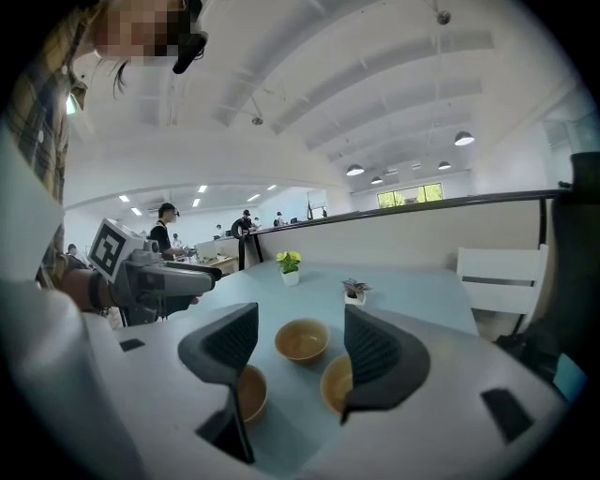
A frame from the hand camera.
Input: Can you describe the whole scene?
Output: This is a wide fisheye view of a bright, open room with a white ceiling, hanging lamps and several people working in the background. In front is a light blue table with three tan bowls and two small potted plants, with the gripper's dark jaws above it. Someone stands close by on the left near another gripper device, and a white chair sits on the right side of the table.
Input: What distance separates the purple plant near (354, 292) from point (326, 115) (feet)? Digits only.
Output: 13.8
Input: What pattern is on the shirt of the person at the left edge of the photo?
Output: The shirt has a plaid pattern.
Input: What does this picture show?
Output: A gripper's black jaws reach over a light blue table that holds bowls and small potted plants, in a large white room with people in the background.
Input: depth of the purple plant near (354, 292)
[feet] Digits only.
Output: 1.2
